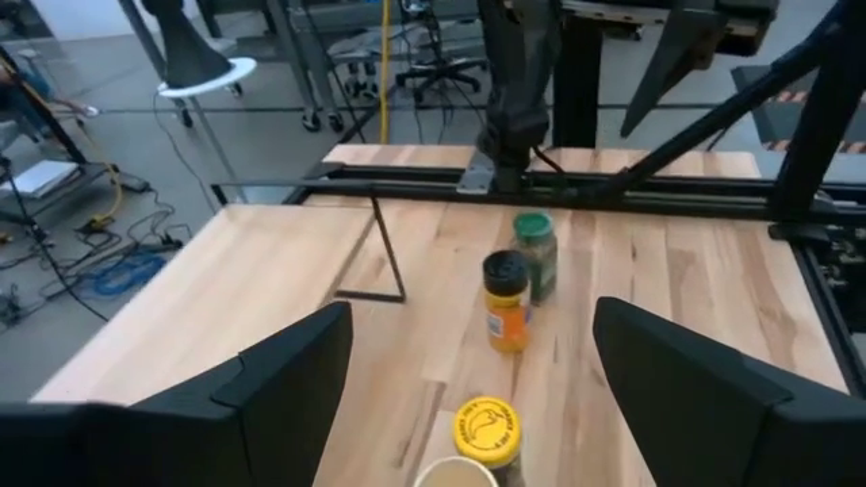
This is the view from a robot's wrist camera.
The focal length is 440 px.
Can you tell if the black lid located at column 506, row 265 is to the right of your hand?
A) Yes
B) No
A) Yes
If the black lid located at column 506, row 265 marks the destination, how far should the green-lidded jar located at column 533, row 223 travel left/right, up/down and forward/back as the camera sees it?
A) left: 3.7cm, down: 4.3cm, back: 5.0cm
B) right: 3.7cm, up: 4.3cm, back: 5.0cm
C) right: 3.7cm, down: 4.3cm, back: 5.0cm
D) left: 3.7cm, up: 4.3cm, back: 5.0cm
A) left: 3.7cm, down: 4.3cm, back: 5.0cm
